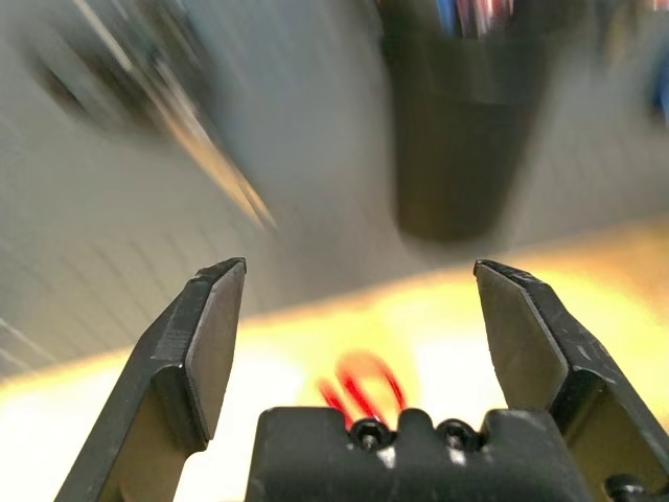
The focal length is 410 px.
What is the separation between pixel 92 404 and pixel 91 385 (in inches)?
0.73

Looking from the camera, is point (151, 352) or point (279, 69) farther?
point (279, 69)

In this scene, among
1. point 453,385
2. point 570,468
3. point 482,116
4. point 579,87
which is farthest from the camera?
point 453,385

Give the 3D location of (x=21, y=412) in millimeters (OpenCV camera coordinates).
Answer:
(-274, 145, 363)

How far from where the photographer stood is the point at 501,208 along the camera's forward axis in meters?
0.20

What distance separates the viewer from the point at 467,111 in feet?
0.50

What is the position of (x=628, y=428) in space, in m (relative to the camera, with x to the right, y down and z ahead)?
(0.049, 0.029, 0.066)

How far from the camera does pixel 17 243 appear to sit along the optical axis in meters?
0.27

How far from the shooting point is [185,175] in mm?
263

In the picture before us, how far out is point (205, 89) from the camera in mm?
225

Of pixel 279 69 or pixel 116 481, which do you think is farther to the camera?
pixel 279 69

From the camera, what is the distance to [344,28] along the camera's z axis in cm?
22.0

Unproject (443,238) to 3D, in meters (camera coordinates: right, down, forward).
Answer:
(0.056, -0.005, 0.204)

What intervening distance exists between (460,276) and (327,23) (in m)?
0.30

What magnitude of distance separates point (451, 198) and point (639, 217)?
405 millimetres

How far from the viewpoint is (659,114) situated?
0.34 meters

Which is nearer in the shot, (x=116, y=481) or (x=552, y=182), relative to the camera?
(x=116, y=481)

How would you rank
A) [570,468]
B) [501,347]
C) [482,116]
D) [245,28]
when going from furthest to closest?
[245,28] > [482,116] > [501,347] > [570,468]

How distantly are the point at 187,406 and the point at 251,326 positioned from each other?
0.34 m

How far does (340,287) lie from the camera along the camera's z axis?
411 mm

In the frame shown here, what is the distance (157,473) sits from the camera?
0.07 m

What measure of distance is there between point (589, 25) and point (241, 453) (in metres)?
0.40

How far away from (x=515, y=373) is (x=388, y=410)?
0.923 ft
